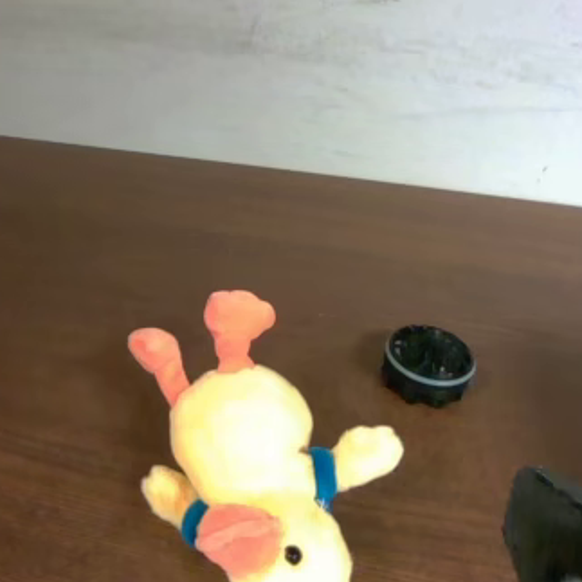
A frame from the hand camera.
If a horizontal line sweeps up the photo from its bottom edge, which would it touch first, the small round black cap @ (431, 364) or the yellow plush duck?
The yellow plush duck
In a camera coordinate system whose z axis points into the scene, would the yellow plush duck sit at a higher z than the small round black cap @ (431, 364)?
No
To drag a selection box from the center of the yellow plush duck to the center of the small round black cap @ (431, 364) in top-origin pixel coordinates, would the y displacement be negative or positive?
Negative
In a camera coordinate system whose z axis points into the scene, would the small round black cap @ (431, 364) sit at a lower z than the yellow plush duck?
No
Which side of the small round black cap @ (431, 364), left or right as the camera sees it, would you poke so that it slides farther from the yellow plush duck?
Left
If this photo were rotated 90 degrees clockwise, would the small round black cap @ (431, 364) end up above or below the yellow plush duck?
Below
